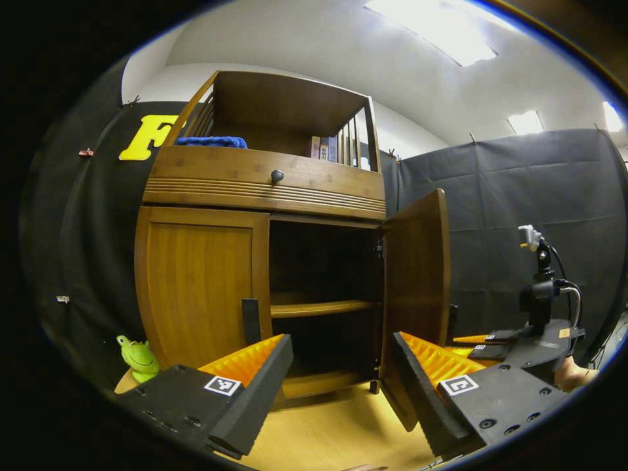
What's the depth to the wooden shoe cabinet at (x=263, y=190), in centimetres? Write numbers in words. forty-two centimetres
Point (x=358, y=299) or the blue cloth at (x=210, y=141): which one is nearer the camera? the blue cloth at (x=210, y=141)
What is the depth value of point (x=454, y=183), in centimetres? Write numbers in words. one hundred one centimetres
